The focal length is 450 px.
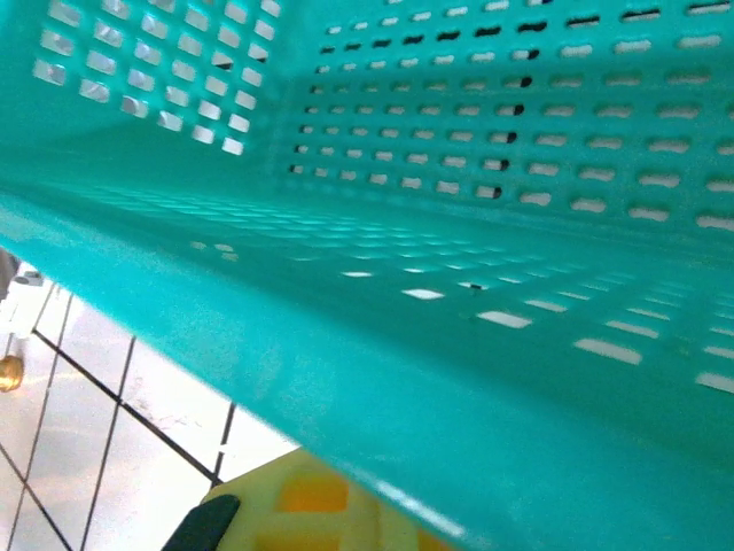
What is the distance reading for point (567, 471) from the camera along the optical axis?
0.101 ft

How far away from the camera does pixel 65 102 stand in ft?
0.52

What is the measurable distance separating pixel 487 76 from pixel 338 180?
6.8cm

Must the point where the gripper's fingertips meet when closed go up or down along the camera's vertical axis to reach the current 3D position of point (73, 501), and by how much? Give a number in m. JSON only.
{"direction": "down", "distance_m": 0.104}

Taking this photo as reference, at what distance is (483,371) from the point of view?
36 mm

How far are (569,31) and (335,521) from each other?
0.15 meters

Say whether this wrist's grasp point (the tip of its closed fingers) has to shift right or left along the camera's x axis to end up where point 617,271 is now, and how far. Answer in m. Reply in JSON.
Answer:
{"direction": "right", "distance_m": 0.060}

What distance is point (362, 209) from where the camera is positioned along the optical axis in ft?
0.57

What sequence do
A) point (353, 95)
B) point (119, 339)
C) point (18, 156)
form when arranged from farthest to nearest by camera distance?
point (119, 339)
point (353, 95)
point (18, 156)

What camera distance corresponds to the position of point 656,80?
121 millimetres

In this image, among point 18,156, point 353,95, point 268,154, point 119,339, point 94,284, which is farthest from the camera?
point 119,339

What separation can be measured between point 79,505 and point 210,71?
26.8 cm

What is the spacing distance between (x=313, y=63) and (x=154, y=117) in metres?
0.07

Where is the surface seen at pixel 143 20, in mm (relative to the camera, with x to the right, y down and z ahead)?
(-84, -98, 169)

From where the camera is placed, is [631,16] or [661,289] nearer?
[661,289]

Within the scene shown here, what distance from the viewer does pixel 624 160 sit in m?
0.12

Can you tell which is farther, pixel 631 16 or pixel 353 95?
pixel 353 95

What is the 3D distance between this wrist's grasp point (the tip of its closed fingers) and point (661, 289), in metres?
0.07

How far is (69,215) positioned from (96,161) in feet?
0.32

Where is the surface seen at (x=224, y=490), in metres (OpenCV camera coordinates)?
(-0.021, 0.031, 0.066)

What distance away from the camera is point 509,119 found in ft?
0.47

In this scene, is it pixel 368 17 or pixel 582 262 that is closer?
pixel 582 262

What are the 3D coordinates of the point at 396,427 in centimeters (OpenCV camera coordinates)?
(0.2, 1.2, 3.6)

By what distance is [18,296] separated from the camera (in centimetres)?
33.0

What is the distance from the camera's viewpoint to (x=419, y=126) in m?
0.17

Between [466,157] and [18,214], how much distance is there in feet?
0.41

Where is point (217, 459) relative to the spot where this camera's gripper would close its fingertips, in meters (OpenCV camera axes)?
(-0.071, 0.048, 0.114)
